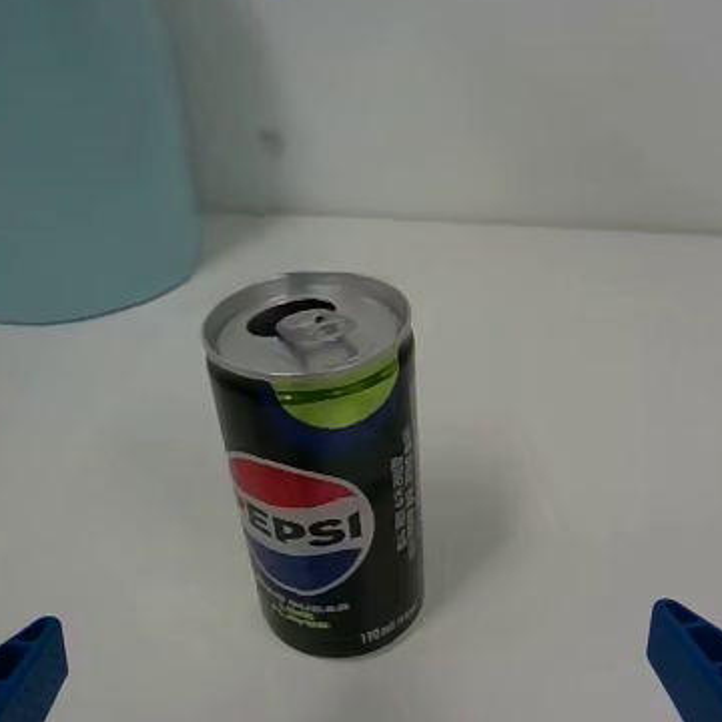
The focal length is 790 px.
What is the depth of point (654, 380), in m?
0.338
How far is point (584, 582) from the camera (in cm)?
24.9
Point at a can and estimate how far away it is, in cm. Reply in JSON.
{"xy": [315, 464], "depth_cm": 19.2}
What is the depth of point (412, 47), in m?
0.450
